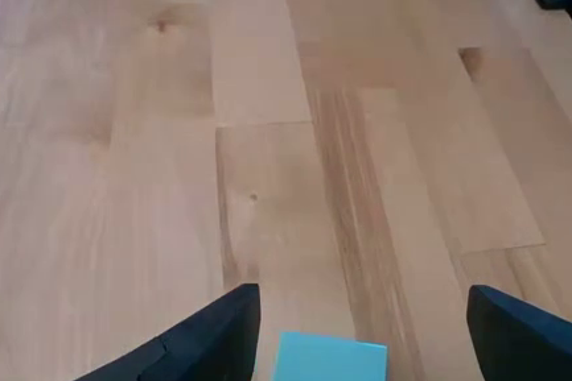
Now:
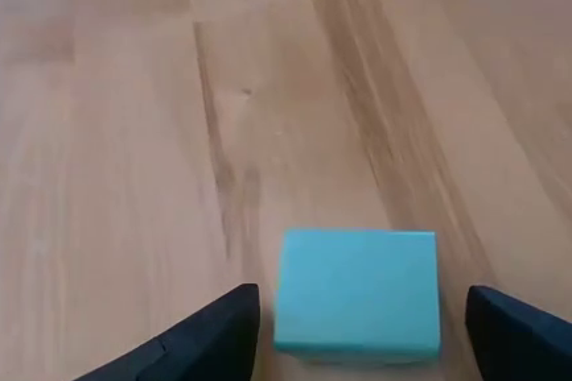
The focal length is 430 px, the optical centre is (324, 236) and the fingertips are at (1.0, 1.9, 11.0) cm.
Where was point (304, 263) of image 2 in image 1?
[293, 360]
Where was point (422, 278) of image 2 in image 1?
out of view
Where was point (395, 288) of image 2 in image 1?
out of view
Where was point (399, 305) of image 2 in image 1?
out of view
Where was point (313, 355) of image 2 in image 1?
out of view
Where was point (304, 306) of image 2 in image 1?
out of view
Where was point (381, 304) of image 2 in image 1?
out of view
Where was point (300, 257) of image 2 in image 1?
[290, 356]
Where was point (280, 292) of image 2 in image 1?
out of view
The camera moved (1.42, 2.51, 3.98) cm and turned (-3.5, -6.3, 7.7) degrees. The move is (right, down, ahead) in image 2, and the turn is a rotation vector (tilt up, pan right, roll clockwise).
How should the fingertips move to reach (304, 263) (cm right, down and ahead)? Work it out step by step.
Match in image 1: (293, 360)
Lens distortion: small
Corrected for the turn = (293, 360) rotated by (3.5, 6.3, -7.7) degrees = (355, 332)
Disparity in y = 332 - 263 = 69 px
Pixels from centre = 332 - 236 = 96 px
Depth = (focal length * move down - pixels from centre * move ahead) / disparity = (430 * 2.51 - 96 * 3.98) / 69 = (1079.3 - 382.08) / 69 = 697.22 / 69 = 10.1 cm
Right of the camera = (x - centre x) * depth / focal length = (304 - 324) * 10.1 / 430 = -0.5 cm
Down from the camera = (y - centre y) * depth / focal length = (263 - 236) * 10.1 / 430 = 0.6 cm
Offset = (right, down, depth) - fingertips = (-0.5, 0.6, 10.1) - (1.0, 1.9, 11.0) = (-1.5, -1.3, -0.9) cm
Between the fingers? maybe
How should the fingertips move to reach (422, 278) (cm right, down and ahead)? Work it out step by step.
Match in image 1: out of view, so can't triangulate
Depth ~ 9.7 cm
Right of the camera = (x - centre x) * depth / focal length = (422 - 324) * 9.7 / 430 = 2.2 cm
Down from the camera = (y - centre y) * depth / focal length = (278 - 236) * 9.7 / 430 = 0.9 cm
Offset = (right, down, depth) - fingertips = (2.2, 0.9, 9.7) - (1.0, 1.9, 11.0) = (1.2, -1.0, -1.3) cm
Between the fingers? maybe
